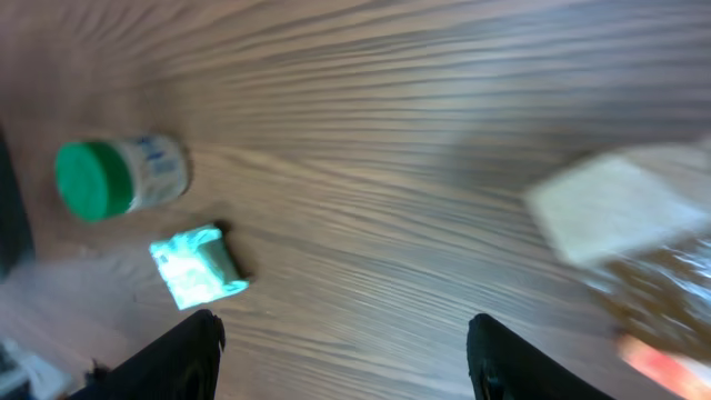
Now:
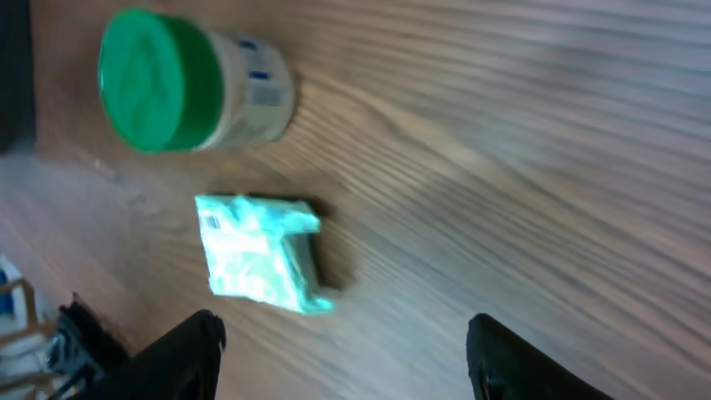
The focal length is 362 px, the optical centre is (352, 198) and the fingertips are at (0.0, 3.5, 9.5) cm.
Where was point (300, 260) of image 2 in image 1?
[216, 259]
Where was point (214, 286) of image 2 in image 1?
[179, 303]
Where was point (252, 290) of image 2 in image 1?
[201, 295]
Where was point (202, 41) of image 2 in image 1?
[110, 150]
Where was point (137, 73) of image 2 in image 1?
[79, 179]
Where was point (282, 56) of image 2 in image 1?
[173, 139]
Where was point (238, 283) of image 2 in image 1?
[191, 295]
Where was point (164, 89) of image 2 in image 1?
[95, 184]
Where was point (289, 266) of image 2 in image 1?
[208, 264]
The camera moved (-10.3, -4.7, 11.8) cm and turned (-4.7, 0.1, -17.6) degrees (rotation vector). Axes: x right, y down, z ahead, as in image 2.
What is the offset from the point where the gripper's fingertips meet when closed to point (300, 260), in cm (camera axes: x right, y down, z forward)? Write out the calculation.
Same point in image 1: (216, 259)
Lens distortion: small
Without the rotation = (216, 259) rotated by (4.7, -0.1, 17.6) degrees = (209, 186)
Disparity in x = 209 - 300 = -91 px
Pixels from centre = 209 - 352 = -143 px
Depth = (focal length * move right - pixels from centre * move ahead) / disparity = (362 * (-10.3) - (-143) * 11.8) / (-91) = (-3728.6 - (-1687.4)) / (-91) = -2041.2 / (-91) = 22.4 cm
Right of the camera = (x - centre x) * depth / focal length = (300 - 352) * 22.4 / 362 = -3.2 cm
Down from the camera = (y - centre y) * depth / focal length = (260 - 198) * 22.4 / 362 = 3.8 cm
From the fingertips = (right, down, depth) - fingertips = (-3.2, 3.8, 22.4) - (0.0, 3.5, 9.5) = (-3.2, 0.3, 12.9) cm
Between the fingers? no
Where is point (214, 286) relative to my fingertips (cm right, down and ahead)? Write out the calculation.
Same point in image 1: (179, 303)
Lens distortion: small
Without the rotation = (179, 303) rotated by (4.7, -0.1, 17.6) degrees = (162, 216)
Disparity in y = 216 - 286 = -70 px
Pixels from centre = 216 - 198 = 18 px
Depth = (focal length * move down - pixels from centre * move ahead) / disparity = (362 * (-4.7) - 18 * 11.8) / (-70) = (-1701.4 - 212.4) / (-70) = -1913.8 / (-70) = 27.3 cm
Right of the camera = (x - centre x) * depth / focal length = (214 - 352) * 27.3 / 362 = -10.4 cm
Down from the camera = (y - centre y) * depth / focal length = (286 - 198) * 27.3 / 362 = 6.6 cm
From the fingertips = (right, down, depth) - fingertips = (-10.4, 6.6, 27.3) - (0.0, 3.5, 9.5) = (-10.4, 3.1, 17.8) cm
Between the fingers? no
